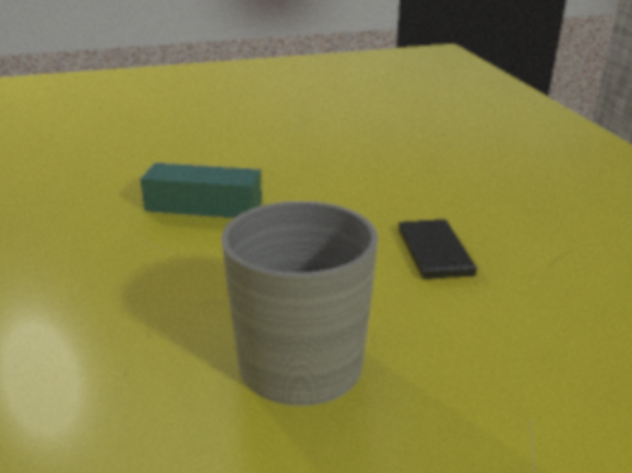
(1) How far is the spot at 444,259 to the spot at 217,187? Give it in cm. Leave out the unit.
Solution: 14.3
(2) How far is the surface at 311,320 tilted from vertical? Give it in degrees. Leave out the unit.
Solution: 3
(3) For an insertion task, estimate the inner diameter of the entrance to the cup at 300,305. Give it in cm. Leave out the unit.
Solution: 5.6
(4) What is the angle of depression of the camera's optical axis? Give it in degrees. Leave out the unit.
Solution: 29
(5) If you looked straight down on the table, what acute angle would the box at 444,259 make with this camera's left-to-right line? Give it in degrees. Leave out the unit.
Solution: 82
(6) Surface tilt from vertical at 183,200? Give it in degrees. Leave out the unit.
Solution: 0
